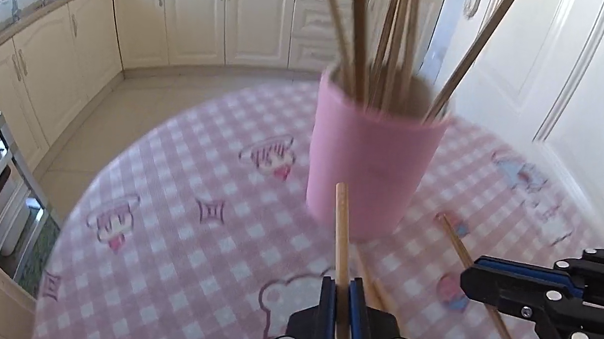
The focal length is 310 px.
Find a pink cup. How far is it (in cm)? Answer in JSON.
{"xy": [377, 151], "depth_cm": 16.0}
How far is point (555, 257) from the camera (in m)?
0.248
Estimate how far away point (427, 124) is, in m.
0.148
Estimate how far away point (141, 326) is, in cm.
15.2
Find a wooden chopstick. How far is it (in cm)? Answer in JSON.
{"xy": [451, 87], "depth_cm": 16.6}
